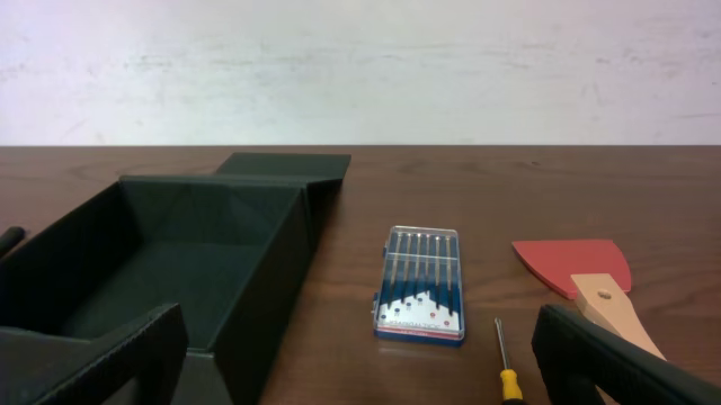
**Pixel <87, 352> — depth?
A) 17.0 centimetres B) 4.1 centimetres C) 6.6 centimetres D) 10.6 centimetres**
C)

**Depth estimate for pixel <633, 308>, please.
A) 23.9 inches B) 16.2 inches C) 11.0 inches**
C)

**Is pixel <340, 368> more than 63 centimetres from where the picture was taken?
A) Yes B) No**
B)

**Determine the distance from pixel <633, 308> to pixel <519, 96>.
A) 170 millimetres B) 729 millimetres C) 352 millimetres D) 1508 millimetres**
C)

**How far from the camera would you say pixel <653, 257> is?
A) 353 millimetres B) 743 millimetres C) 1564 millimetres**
A)

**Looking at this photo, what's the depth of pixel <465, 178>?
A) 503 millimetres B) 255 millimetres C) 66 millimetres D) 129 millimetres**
A)

